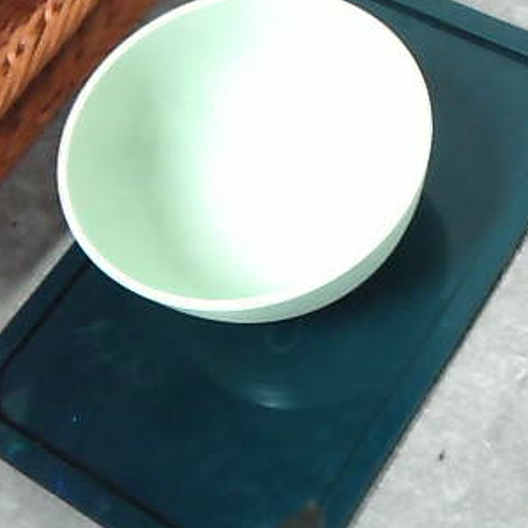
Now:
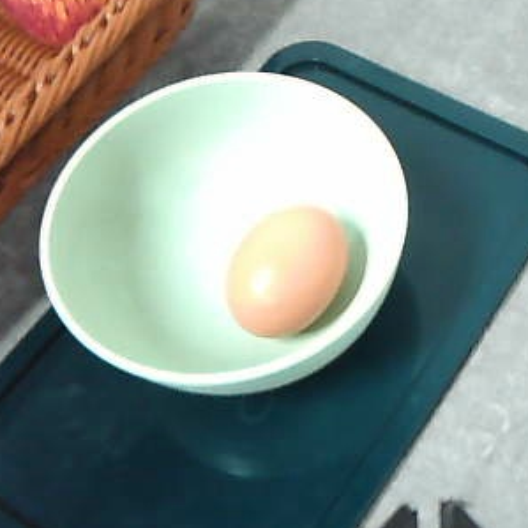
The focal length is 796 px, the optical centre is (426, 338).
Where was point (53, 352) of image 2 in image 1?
[80, 287]
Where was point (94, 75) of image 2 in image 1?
[103, 0]
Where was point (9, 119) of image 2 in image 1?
[20, 49]
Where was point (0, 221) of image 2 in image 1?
[19, 158]
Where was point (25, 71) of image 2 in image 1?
[36, 3]
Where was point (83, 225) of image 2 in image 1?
[100, 154]
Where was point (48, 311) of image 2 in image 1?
[72, 246]
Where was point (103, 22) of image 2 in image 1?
out of view
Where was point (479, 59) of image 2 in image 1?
out of view
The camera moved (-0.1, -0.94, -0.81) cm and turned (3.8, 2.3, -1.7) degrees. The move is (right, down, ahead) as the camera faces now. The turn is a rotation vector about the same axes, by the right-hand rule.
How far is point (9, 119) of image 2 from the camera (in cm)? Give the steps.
Same point in image 1: (20, 49)
Lens distortion: small
With the camera's turn undone = (20, 49) rotated by (-3.8, -2.3, 1.7) degrees = (-3, 90)
Parallax in y = 90 - 119 = -29 px
Pixels from centre = 90 - 338 = -248 px
Depth = (focal length * move down - pixels from centre * move ahead) / parallax = (796 * (-0.94) - (-248) * (-0.81)) / (-29) = (-748.24 - 200.88) / (-29) = -949.12 / (-29) = 32.7 cm
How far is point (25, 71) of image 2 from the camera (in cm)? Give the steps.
Same point in image 1: (36, 3)
Lens distortion: small
With the camera's turn undone = (36, 3) rotated by (-3.8, -2.3, 1.7) degrees = (16, 46)
Parallax in y = 46 - 71 = -25 px
Pixels from centre = 46 - 338 = -292 px
Depth = (focal length * move down - pixels from centre * move ahead) / parallax = (796 * (-0.94) - (-292) * (-0.81)) / (-25) = (-748.24 - 236.52) / (-25) = -984.76 / (-25) = 39.4 cm
